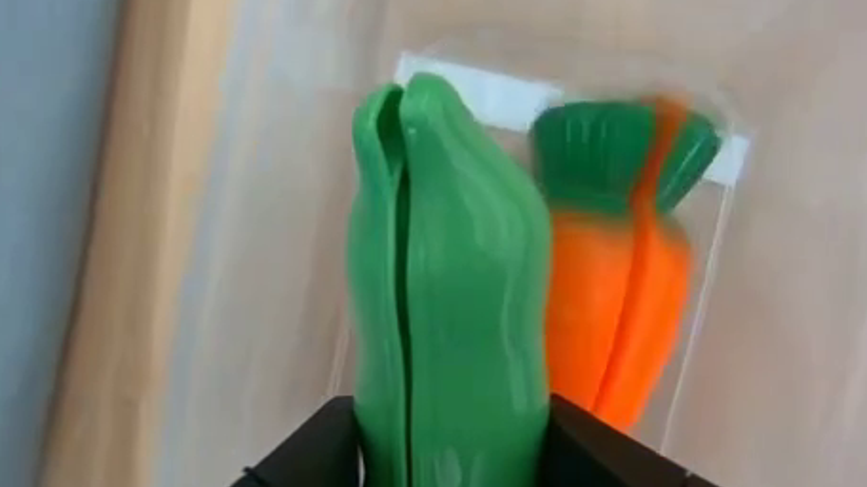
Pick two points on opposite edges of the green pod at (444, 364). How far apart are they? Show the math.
Physical size ≈ 2.8 cm
Opposite edges: (360, 364), (544, 364)
Apparent size = 544 - 360 = 184 px
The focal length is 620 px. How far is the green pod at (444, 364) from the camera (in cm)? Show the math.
Distance from the camera = focal length * physical size / apparent size = 620 * 2.8 / 184 = 9.4 cm
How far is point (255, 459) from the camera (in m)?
0.164
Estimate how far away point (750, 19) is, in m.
0.147
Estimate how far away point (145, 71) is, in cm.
16.0
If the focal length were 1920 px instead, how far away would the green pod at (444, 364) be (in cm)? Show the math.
Distance from the camera = focal length * physical size / apparent size = 1920 * 2.8 / 184 = 29.2 cm
